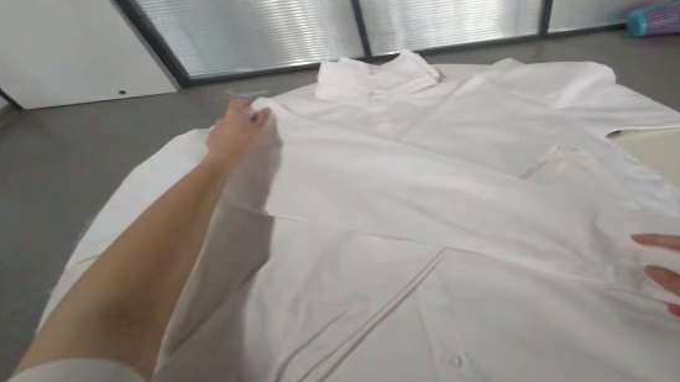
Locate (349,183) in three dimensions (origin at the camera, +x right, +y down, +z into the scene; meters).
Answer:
(0.012, -0.013, 0.495)

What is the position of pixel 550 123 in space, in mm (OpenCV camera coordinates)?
(287, -115, 495)

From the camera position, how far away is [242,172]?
527mm

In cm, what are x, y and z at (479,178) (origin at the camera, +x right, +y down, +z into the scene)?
(16.4, -1.7, 45.8)

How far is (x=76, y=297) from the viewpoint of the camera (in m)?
0.335

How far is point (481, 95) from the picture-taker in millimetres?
556

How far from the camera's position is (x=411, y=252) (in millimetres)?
418

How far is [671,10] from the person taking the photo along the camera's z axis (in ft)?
5.404

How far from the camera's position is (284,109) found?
0.609 m

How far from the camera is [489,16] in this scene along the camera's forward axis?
4887mm

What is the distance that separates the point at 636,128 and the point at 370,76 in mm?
409

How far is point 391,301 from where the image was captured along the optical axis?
39.4 cm

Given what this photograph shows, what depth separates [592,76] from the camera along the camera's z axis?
0.550 metres
